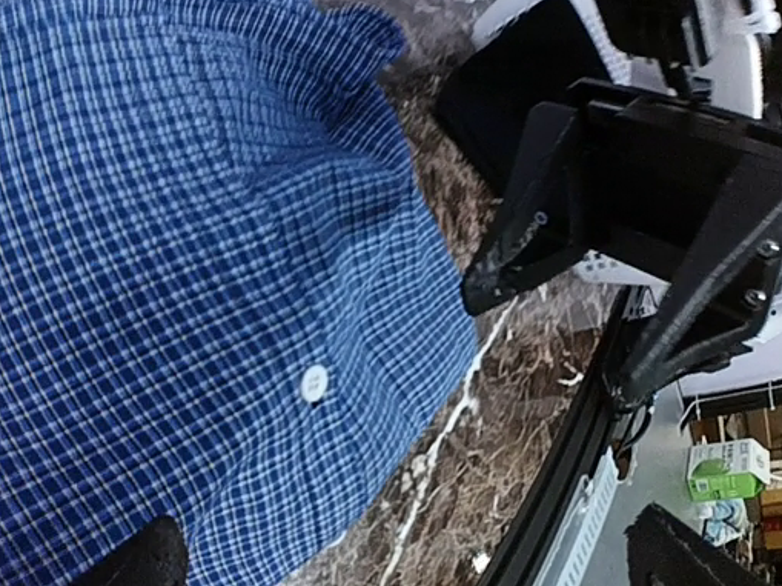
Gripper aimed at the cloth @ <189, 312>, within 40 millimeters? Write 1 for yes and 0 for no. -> 0
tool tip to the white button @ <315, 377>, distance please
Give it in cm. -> 8.9 centimeters.
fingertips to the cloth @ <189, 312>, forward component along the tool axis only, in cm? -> Close to 6.3 centimeters.
